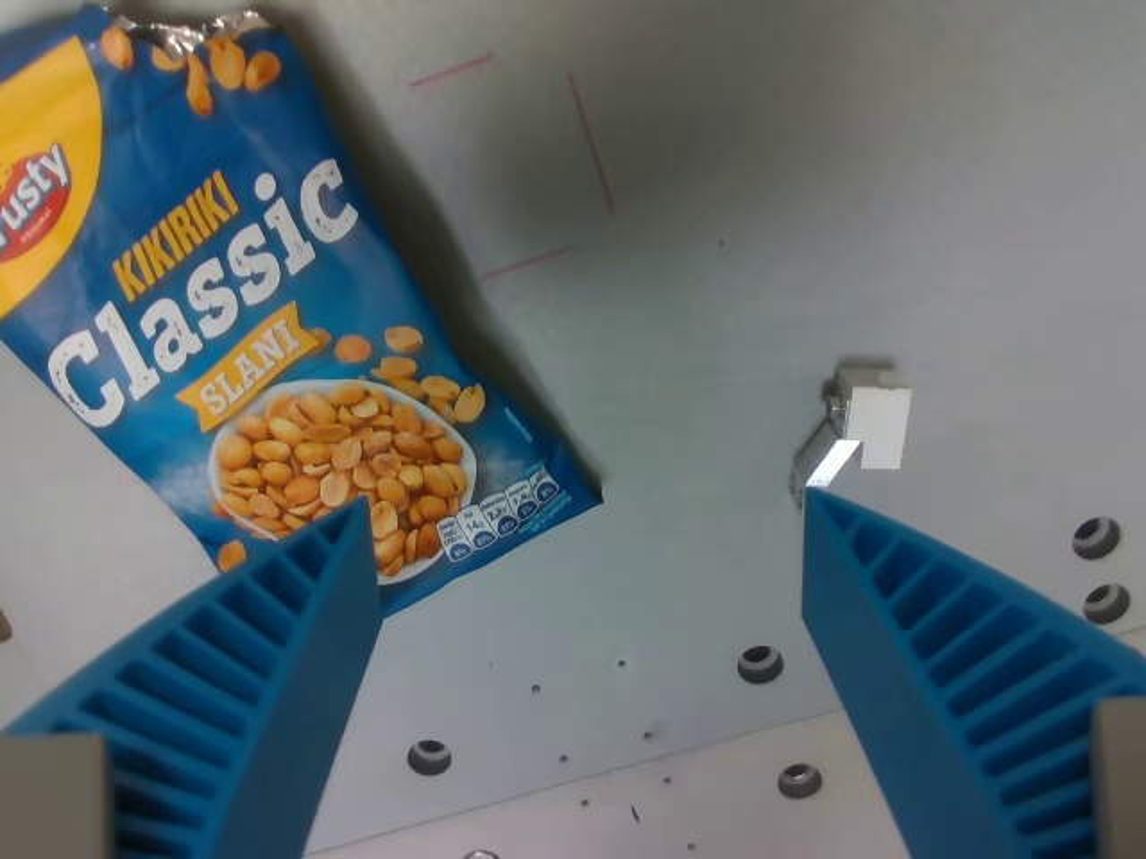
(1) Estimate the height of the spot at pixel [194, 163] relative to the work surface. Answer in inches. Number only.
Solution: 1.3
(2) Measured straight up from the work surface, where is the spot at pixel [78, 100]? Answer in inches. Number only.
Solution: 1.0
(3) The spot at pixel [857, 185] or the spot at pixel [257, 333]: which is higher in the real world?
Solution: spot at pixel [257, 333]
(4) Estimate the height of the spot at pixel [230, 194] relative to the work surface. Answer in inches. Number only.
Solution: 1.4
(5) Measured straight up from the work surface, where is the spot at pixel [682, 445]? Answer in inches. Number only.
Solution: 0.0
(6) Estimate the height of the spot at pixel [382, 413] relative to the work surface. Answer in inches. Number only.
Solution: 1.4
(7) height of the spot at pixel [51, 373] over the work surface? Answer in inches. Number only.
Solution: 1.0
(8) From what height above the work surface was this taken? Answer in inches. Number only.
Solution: 14.4
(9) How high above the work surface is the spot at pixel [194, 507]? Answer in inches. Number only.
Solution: 0.9
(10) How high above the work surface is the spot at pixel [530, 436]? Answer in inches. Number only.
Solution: 0.9
